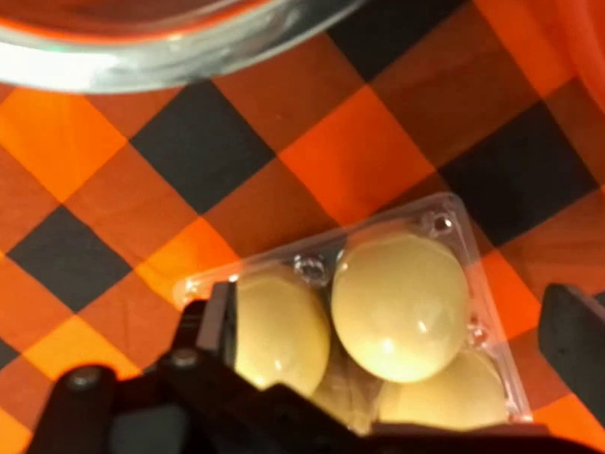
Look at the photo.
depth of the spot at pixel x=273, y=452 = 8.4 centimetres
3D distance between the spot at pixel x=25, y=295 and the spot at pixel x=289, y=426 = 19.7 centimetres
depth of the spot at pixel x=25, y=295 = 24.3 centimetres
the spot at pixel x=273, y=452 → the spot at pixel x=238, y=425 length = 0.9 centimetres
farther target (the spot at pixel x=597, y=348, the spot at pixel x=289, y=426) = the spot at pixel x=597, y=348
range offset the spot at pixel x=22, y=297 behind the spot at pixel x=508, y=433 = 14.3 centimetres
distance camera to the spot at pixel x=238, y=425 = 9.0 centimetres
